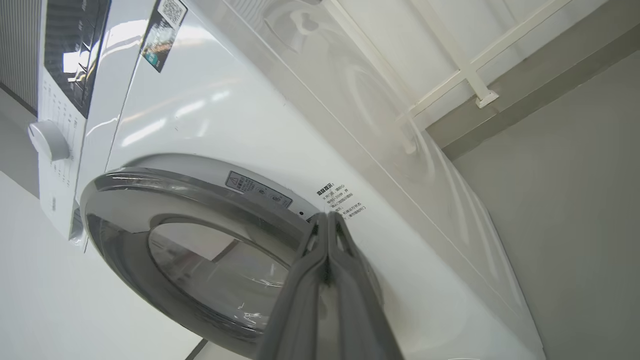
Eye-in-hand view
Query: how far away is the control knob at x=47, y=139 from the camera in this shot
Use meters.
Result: 0.309
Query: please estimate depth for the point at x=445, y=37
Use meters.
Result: 0.902
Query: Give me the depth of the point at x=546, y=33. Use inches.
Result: 35.7
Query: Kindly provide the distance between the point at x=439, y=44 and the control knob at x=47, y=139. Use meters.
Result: 1.214
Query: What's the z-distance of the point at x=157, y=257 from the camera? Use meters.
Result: 0.440
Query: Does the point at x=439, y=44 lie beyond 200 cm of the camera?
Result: No.
